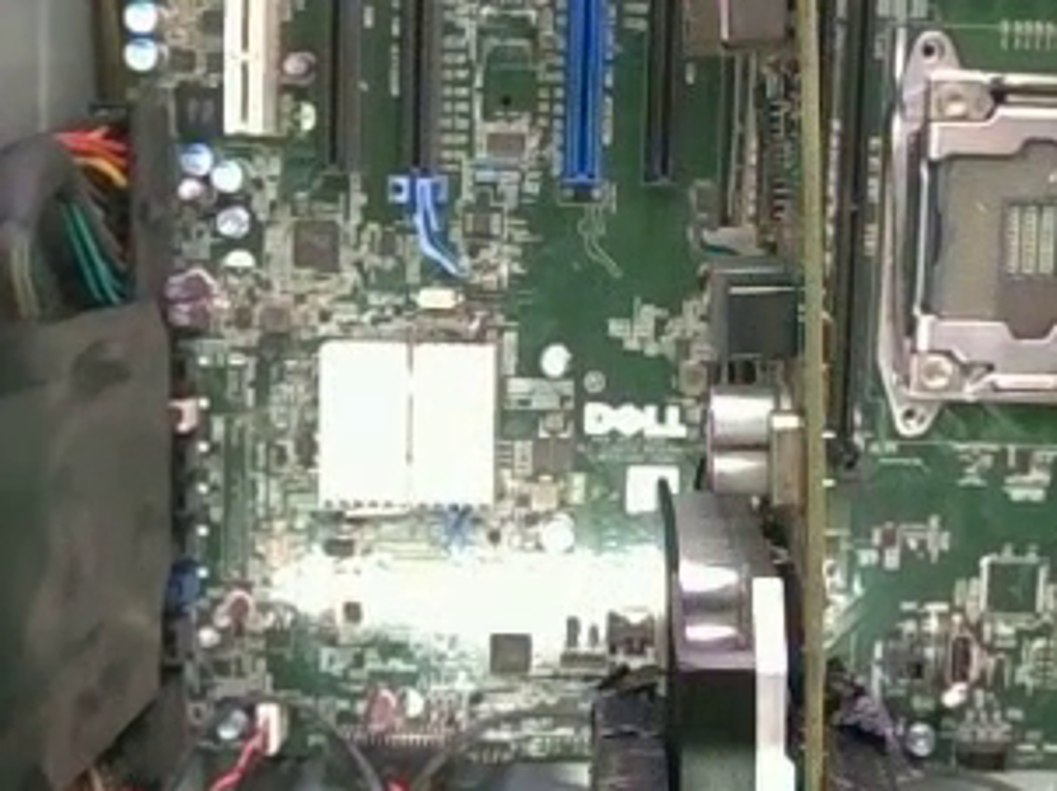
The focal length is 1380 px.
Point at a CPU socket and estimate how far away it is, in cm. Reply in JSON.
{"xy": [1034, 183], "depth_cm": 35.0}
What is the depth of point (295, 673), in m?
0.36
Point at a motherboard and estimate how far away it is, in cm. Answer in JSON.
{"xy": [474, 190], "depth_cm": 34.8}
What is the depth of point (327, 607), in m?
0.36
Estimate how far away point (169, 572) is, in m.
0.35
